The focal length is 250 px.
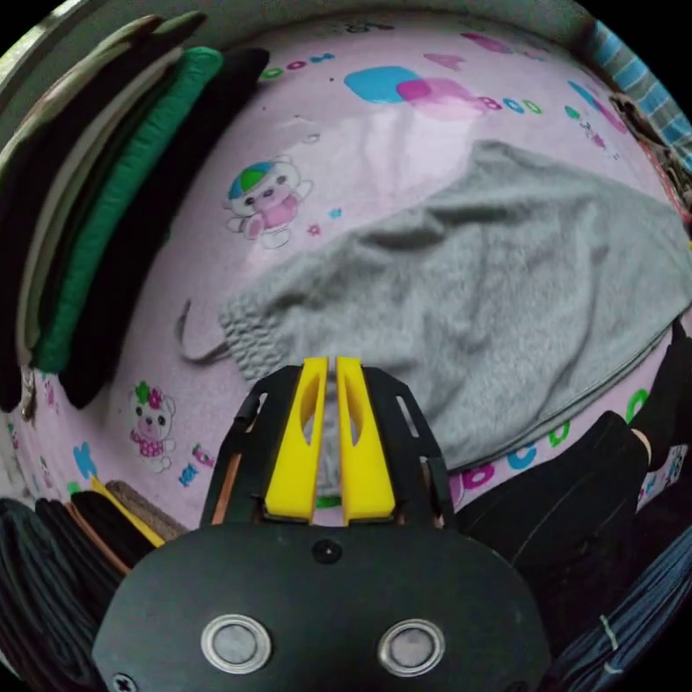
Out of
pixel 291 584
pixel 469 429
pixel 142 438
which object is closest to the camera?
pixel 291 584

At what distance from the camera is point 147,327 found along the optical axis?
0.261 meters

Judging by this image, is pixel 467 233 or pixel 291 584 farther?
pixel 467 233

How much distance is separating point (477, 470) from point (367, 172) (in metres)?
0.335

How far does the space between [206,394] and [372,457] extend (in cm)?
24.1

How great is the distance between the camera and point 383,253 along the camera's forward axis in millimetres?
218

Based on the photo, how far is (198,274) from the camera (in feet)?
0.835

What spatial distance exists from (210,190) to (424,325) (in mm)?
309

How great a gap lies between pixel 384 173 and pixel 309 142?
105 mm

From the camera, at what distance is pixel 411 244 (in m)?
0.219

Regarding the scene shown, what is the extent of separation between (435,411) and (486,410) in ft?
0.171

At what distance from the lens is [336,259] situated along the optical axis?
0.702 feet

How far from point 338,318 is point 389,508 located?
0.592 feet

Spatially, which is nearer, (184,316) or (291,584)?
(291,584)

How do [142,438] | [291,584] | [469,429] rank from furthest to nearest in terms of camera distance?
[142,438], [469,429], [291,584]

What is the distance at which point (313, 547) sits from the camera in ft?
0.144

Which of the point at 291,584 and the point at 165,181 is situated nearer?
the point at 291,584

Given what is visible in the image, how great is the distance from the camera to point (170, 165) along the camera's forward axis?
227 millimetres

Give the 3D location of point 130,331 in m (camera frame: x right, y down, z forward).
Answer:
(-0.298, -0.027, 0.264)

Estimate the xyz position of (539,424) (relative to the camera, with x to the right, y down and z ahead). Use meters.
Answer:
(0.202, 0.075, 0.206)

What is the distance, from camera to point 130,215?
212mm

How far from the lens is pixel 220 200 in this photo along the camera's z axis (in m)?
0.256

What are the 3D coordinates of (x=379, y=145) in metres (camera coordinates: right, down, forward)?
(0.045, -0.233, 0.237)
